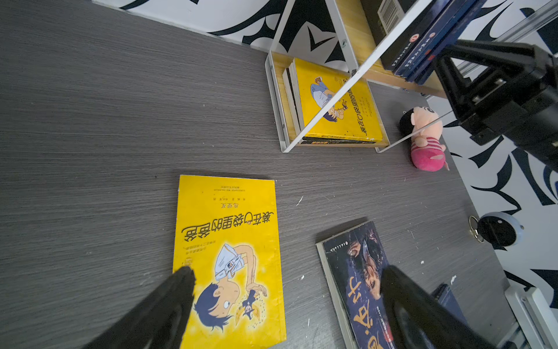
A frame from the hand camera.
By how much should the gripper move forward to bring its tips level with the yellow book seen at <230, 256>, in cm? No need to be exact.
13 cm
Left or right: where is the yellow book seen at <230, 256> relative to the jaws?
left
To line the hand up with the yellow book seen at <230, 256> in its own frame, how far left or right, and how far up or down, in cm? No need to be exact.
left by 7 cm; down by 14 cm
